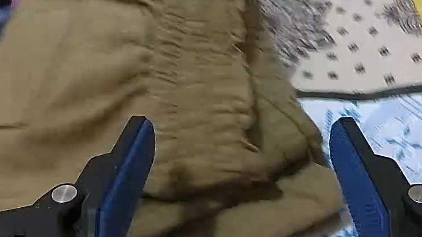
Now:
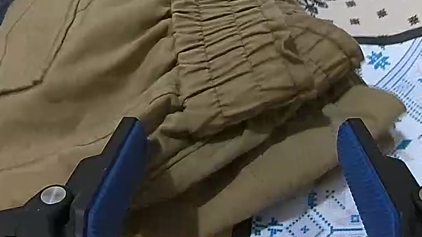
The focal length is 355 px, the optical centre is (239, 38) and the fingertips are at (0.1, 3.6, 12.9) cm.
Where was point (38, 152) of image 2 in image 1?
[22, 186]
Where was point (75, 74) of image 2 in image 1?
[56, 120]
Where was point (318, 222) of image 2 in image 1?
out of view
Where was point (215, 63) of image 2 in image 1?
[183, 135]
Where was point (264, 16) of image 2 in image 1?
[234, 92]
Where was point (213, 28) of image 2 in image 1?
[188, 96]
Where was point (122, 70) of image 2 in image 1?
[99, 122]
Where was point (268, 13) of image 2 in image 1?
[238, 90]
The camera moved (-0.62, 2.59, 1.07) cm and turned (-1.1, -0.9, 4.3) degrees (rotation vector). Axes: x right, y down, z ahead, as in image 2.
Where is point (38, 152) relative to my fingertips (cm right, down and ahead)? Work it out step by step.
In image 1: (22, 186)
Lens distortion: too large to triangulate
Depth by eye ≈ 12.5 cm
Right of the camera ≈ -8.4 cm
Down from the camera ≈ 4.7 cm
Offset = (right, down, depth) - fingertips = (-8.4, 4.7, 12.5) - (0.1, 3.6, 12.9) = (-8.5, 1.1, -0.4) cm
Between the fingers? no
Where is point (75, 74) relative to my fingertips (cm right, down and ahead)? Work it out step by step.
In image 1: (56, 120)
Lens distortion: too large to triangulate
Depth by eye ≈ 14.0 cm
Right of the camera ≈ -7.0 cm
Down from the camera ≈ 1.5 cm
Offset = (right, down, depth) - fingertips = (-7.0, 1.5, 14.0) - (0.1, 3.6, 12.9) = (-7.1, -2.1, 1.1) cm
Between the fingers? no
